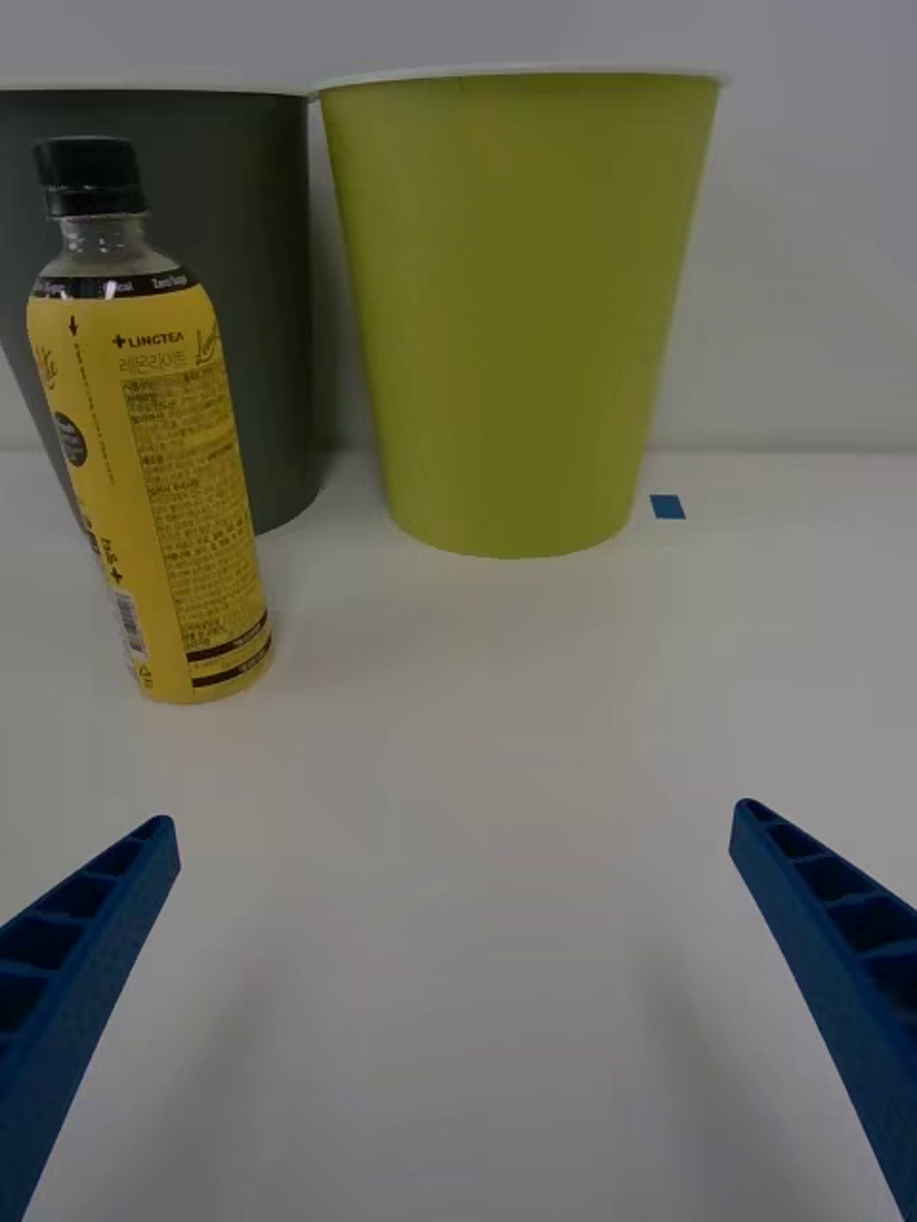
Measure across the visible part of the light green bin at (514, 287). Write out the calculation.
Actual size ~ 22.7 cm
Edge pixels: (519, 74), (540, 555)
Apparent size = sqrt((540 - 519)**2 + (555 - 74)**2) = 481 px
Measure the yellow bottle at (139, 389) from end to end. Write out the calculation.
Actual size ~ 20.4 cm
Edge pixels: (71, 139), (223, 695)
Apparent size = sqrt((223 - 71)**2 + (695 - 139)**2) = 576 px
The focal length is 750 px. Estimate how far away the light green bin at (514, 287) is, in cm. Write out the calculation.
Distance from the camera = focal length * actual size / apparent size = 750 * 22.7 / 481 = 35.4 cm
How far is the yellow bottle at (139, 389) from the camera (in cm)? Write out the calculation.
Distance from the camera = focal length * actual size / apparent size = 750 * 20.4 / 576 = 26.6 cm
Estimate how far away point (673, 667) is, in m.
0.342
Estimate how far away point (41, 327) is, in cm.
24.1
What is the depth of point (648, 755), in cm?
29.3
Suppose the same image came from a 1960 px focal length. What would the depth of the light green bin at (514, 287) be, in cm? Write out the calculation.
Distance from the camera = focal length * actual size / apparent size = 1960 * 22.7 / 481 = 92.5 cm
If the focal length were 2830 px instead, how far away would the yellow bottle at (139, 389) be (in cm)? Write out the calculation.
Distance from the camera = focal length * actual size / apparent size = 2830 * 20.4 / 576 = 100.2 cm
